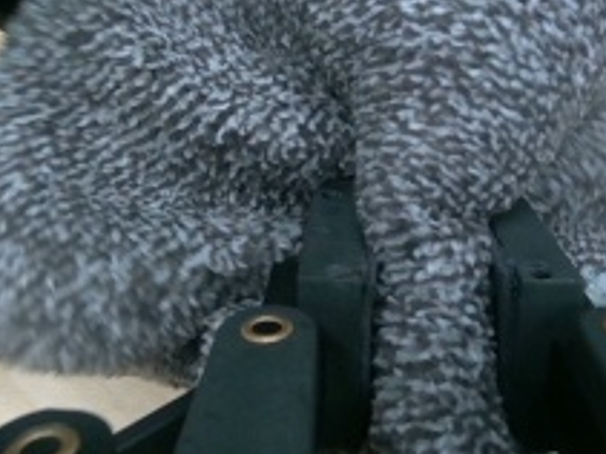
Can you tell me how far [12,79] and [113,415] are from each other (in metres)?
0.125

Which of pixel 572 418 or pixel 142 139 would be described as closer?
pixel 572 418

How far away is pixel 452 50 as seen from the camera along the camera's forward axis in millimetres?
79

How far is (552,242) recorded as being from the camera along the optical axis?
0.250 feet

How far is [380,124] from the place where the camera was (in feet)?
0.268

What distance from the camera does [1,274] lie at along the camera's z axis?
84mm

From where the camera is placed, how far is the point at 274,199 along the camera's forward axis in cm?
9.1

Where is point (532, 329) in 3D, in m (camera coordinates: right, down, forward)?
(0.026, 0.012, 0.070)

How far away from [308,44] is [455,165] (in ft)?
0.087

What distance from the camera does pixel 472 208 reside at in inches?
3.18

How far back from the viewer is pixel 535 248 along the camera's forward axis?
75mm

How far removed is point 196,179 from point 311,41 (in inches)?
1.00

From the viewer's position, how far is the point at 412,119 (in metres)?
0.080

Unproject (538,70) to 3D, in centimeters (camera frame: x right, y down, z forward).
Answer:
(3.1, -2.1, 7.9)

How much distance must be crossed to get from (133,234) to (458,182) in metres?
0.044

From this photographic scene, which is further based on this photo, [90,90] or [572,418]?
[90,90]

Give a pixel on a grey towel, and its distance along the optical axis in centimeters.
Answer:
(325,90), 8.7 centimeters
